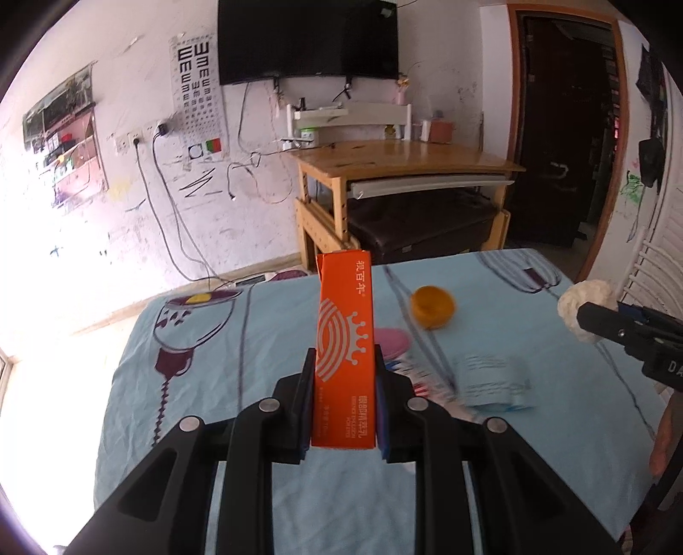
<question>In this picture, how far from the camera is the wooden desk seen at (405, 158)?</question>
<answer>92.7 cm</answer>
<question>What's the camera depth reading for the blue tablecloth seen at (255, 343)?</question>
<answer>22.2 cm</answer>
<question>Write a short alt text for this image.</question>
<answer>A robot-style gripper grasps an orange box above a blue cloth in a lived-in room.</answer>
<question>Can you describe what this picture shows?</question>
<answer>A black gripper holds up an orange box over a surface covered in patterned blue cloth, in a room with a wooden desk, a wall-mounted screen and scribbled white walls.</answer>
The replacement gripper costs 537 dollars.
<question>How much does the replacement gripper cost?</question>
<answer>The replacement gripper costs 537 dollars.</answer>
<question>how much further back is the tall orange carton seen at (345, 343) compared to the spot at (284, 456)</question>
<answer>3.9 cm</answer>
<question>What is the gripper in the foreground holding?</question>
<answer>A tall orange box</answer>
